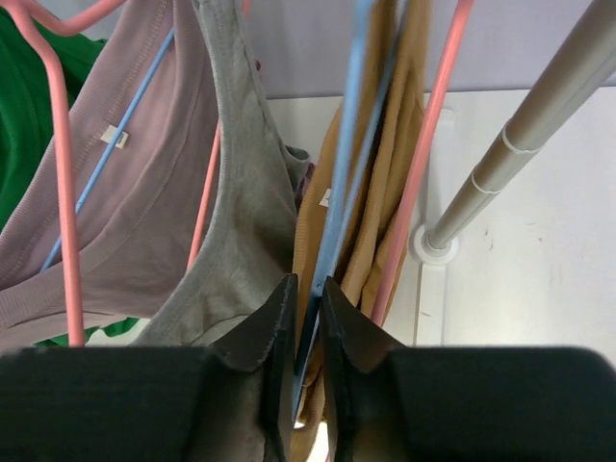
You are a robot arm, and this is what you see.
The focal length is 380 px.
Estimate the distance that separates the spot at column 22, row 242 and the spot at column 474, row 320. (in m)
About 0.458 m.
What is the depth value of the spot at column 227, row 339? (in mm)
Its depth is about 85 mm.
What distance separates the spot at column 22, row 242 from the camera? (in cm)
It's roughly 21.1 cm from the lens.
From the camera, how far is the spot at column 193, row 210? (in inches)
Depth: 13.0 in.
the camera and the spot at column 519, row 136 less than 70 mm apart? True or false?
False
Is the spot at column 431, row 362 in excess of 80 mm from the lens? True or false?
False
